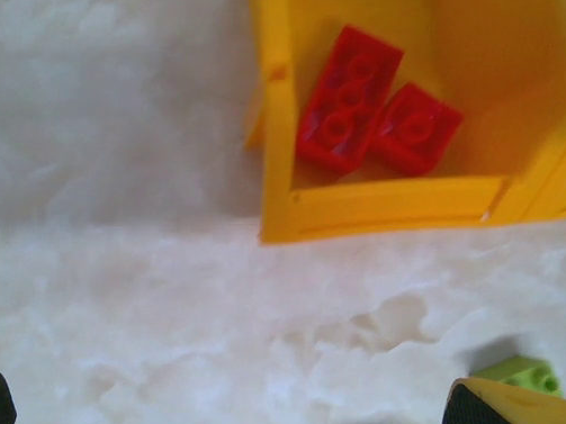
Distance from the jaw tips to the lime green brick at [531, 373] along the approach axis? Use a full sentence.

Along the gripper's pointing direction, the lime green brick at [531, 373] lies ahead of the fingertips by 9.3 cm.

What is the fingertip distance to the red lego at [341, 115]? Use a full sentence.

The gap between the jaw tips and the red lego at [341, 115] is about 15.7 cm.

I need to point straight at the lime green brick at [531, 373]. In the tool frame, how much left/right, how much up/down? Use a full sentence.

To line the gripper up with the lime green brick at [531, 373] in its own frame, it should move 14.8 cm to the right and 8.1 cm down.

